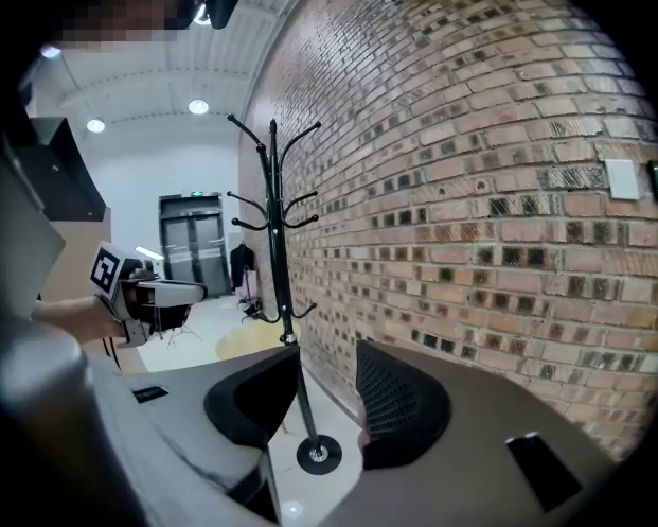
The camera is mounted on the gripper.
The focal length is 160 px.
[request] closer one? the surface at (285,315) / the surface at (399,372)
[reply] The surface at (399,372) is nearer.
[request] Estimate depth: the surface at (258,176).
[reply] Roughly 211.6 centimeters.
[request] How much distance separates the camera from the surface at (206,193)?
[reply] 368.4 centimeters, roughly.
[request] Range to the surface at (214,217)?
[reply] I'd say 396.1 centimeters.
[request] What distance is there between the surface at (399,372) and the surface at (214,217)?
[reply] Close to 532.7 centimeters.
[request] From the viewpoint of this shot, is the surface at (326,320) under 69 centimeters away?
[reply] No.
[request] How far back from the lens is the surface at (279,238)?
[reply] That's 50.3 centimeters.
[request] Not the pixel distance, the real one: how far is the surface at (279,238) from the surface at (285,315)?
[reply] approx 26.7 centimeters
